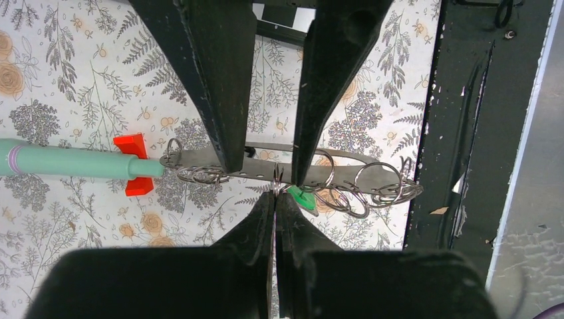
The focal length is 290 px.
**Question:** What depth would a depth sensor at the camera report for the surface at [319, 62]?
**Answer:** Roughly 3.2 inches

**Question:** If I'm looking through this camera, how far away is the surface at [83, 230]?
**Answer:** Roughly 15.6 inches

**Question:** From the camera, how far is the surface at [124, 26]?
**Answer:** Roughly 13.3 inches

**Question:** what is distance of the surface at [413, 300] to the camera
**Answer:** Roughly 1.2 inches

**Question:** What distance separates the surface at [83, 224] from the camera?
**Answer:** Roughly 15.6 inches

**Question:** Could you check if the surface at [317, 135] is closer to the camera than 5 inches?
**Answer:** Yes

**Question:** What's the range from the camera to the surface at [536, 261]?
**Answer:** Roughly 15.5 inches

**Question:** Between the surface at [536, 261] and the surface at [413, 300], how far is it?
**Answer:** Roughly 20.1 inches

